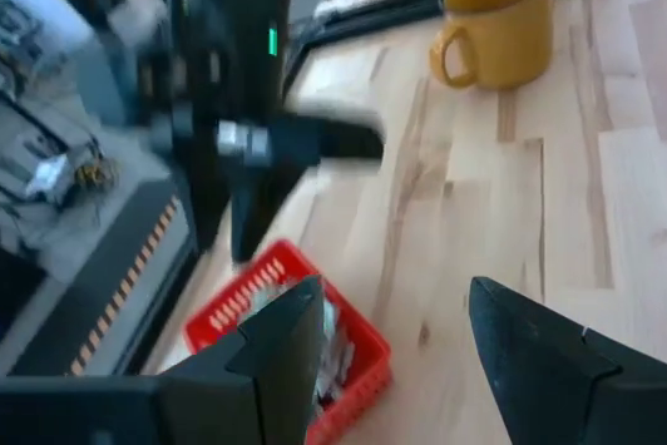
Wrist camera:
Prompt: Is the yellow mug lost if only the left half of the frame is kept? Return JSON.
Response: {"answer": "yes"}

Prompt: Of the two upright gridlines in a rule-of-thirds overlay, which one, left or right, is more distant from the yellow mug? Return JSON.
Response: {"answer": "left"}

